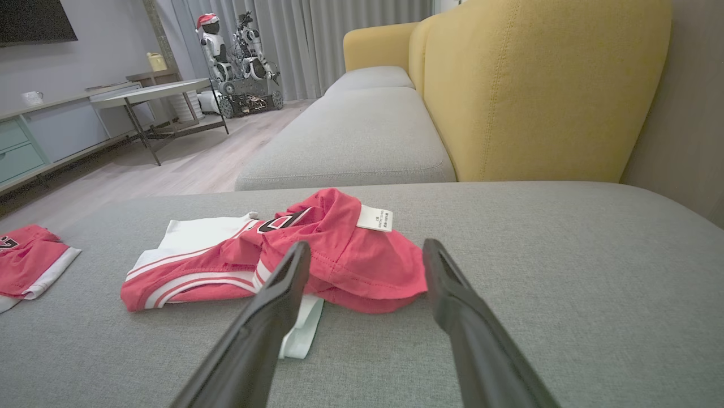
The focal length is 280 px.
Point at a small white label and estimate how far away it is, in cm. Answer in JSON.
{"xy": [375, 219], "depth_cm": 25.2}
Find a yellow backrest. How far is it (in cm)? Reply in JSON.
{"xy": [541, 74], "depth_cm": 45.5}
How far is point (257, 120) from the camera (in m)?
2.852
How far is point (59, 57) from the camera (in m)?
2.008
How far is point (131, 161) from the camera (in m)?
2.097
